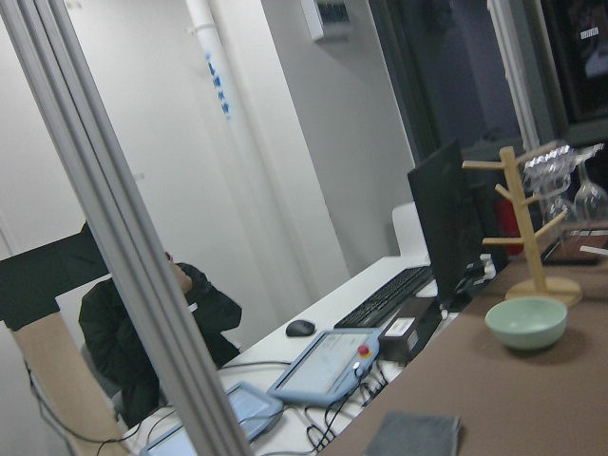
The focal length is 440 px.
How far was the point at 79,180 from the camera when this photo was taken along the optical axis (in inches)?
20.82

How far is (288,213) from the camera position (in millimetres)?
2626

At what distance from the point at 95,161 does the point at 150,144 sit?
2.150 m

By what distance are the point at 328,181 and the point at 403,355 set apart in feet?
5.106

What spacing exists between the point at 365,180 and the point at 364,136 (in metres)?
0.288

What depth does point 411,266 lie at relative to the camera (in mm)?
1888

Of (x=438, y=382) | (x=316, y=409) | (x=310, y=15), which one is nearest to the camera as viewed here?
(x=438, y=382)

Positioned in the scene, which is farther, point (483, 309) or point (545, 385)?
point (483, 309)

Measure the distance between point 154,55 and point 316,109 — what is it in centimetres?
100.8

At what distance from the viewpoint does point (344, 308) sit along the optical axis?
5.302 ft

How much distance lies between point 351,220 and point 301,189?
37.7cm

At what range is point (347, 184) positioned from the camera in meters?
2.677

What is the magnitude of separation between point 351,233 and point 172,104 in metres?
1.317

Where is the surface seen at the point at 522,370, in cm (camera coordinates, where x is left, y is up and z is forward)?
(-43.2, -27.6, 87.3)

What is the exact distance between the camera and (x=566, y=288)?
1067 mm

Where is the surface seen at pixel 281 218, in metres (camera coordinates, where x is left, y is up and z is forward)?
(0.138, 0.070, 2.672)

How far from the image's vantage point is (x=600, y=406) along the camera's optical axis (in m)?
0.745

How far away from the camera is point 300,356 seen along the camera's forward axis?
4.227 feet

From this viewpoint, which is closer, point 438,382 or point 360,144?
point 438,382

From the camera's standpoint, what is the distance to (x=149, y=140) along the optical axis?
254.5cm

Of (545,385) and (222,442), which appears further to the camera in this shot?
(545,385)

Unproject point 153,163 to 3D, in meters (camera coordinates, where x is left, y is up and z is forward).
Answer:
(0.873, 0.386, 2.555)

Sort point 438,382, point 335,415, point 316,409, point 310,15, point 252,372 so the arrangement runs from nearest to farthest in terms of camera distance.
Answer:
point 438,382 < point 335,415 < point 316,409 < point 252,372 < point 310,15
